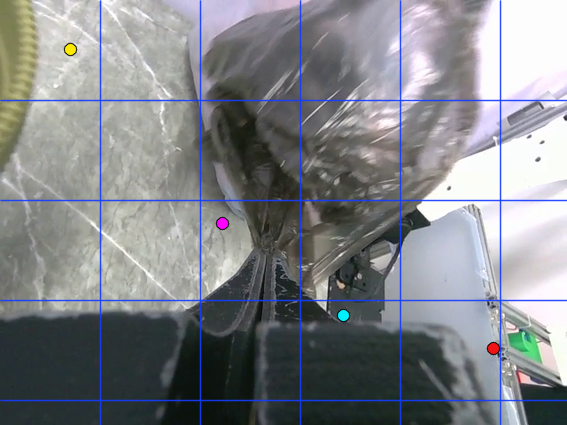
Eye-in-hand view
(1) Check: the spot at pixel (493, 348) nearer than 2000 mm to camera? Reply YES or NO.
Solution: YES
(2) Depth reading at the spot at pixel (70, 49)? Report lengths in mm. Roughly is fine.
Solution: Maybe 427 mm.
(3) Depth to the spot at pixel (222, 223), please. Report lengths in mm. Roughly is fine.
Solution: Its depth is about 462 mm.
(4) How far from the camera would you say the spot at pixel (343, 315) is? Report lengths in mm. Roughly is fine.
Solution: The depth is 525 mm.
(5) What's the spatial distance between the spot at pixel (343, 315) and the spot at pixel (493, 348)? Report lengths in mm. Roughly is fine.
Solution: It's about 447 mm.
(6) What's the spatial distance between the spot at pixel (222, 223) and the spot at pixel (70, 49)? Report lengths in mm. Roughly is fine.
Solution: It comes to 288 mm.
